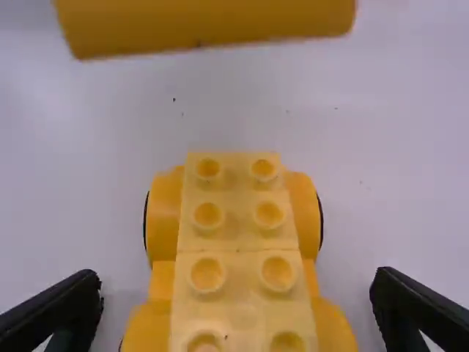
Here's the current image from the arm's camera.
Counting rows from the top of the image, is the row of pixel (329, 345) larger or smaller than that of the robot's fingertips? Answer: larger
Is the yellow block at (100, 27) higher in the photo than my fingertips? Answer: yes
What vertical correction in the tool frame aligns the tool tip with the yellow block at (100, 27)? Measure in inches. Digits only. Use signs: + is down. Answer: -2.9
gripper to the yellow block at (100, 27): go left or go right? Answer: left
